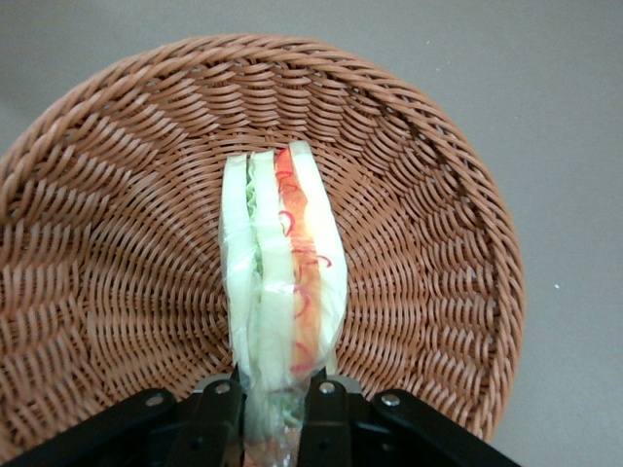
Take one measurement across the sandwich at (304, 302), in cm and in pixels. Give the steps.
Real span ≈ 4.6 cm
Edges: (228, 310), (347, 298)
Span in pixels = √((347 − 228)² + (310 − 298)²) = 120 px
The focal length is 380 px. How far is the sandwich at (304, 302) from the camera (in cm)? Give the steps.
Distance = focal length × real span ÷ span in pixels = 380 × 4.6 ÷ 120 = 14.6 cm
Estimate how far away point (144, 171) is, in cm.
22.9
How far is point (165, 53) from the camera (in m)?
0.185
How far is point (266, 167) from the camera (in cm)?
18.7
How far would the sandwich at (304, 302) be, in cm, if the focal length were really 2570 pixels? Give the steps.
Distance = focal length × real span ÷ span in pixels = 2570 × 4.6 ÷ 120 = 98.5 cm
